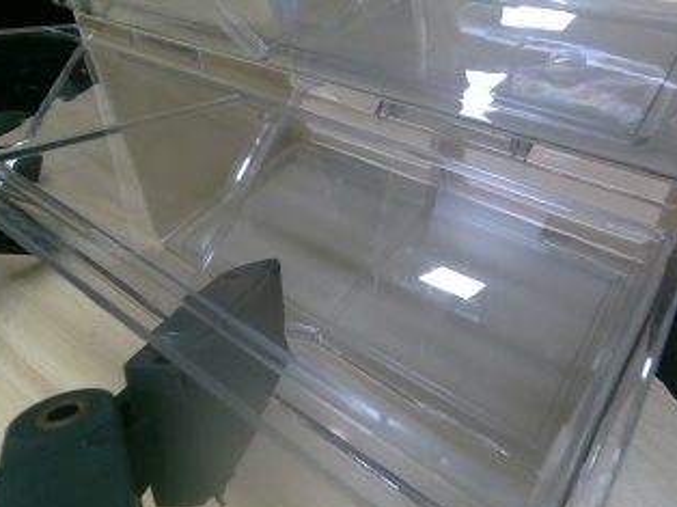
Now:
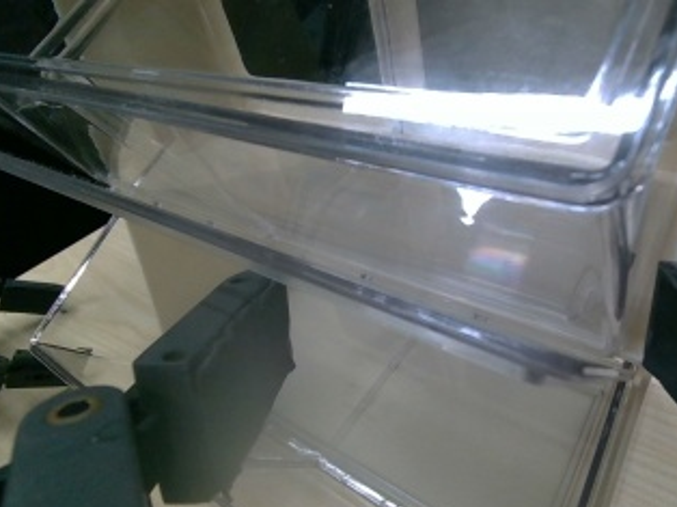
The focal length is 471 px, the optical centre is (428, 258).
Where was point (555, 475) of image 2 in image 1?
[565, 356]
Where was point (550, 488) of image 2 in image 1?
[560, 368]
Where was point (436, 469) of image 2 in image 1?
[441, 346]
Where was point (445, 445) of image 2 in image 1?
[450, 324]
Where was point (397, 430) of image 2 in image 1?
[400, 307]
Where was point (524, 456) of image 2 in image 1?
[534, 337]
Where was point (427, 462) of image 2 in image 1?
[432, 339]
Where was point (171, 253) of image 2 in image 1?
[149, 105]
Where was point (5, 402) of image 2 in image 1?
out of view
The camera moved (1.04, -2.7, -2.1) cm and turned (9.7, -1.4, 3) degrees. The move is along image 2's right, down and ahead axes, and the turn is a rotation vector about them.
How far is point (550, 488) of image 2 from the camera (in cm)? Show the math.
Match in image 1: (560, 368)
Lens distortion: small
Without the rotation = (560, 368) rotated by (-9.7, 1.4, -3) degrees = (588, 450)
Shift in x = 588 - 550 = 38 px
Pixels from centre = 588 - 428 = 160 px
Depth = (focal length * move right - pixels from centre * move ahead) / shift = (471 * 1.04 - 160 * (-2.1)) / 38 = (489.84 - (-336)) / 38 = 825.84 / 38 = 21.7 cm
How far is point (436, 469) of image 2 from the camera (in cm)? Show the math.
Match in image 1: (441, 346)
Lens distortion: small
Without the rotation = (441, 346) rotated by (-9.7, 1.4, -3) degrees = (460, 431)
Shift in y = 431 - 469 = -38 px
Pixels from centre = 431 - 258 = 173 px
Depth = (focal length * move down - pixels from centre * move ahead) / shift = (471 * (-2.7) - 173 * (-2.1)) / (-38) = (-1271.7 - (-363.3)) / (-38) = -908.4 / (-38) = 23.9 cm
